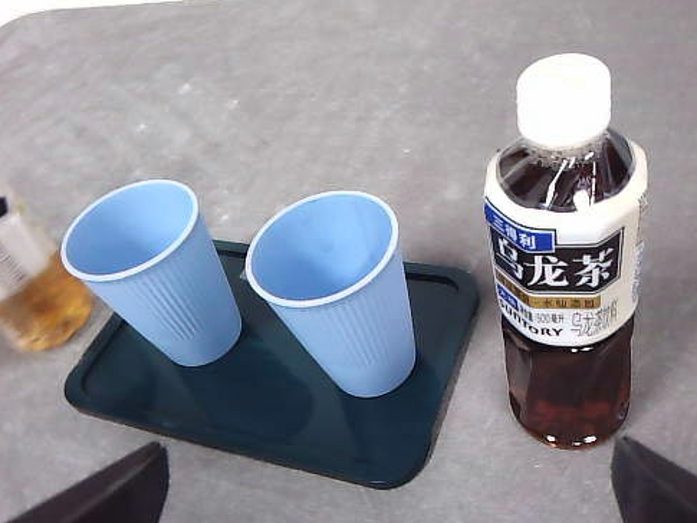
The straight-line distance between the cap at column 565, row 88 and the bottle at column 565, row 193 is 0.03 m.
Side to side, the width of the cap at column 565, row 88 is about 0.03 m.
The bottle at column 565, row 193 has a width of 0.06 m.
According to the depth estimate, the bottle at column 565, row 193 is 0.23 m from the camera.
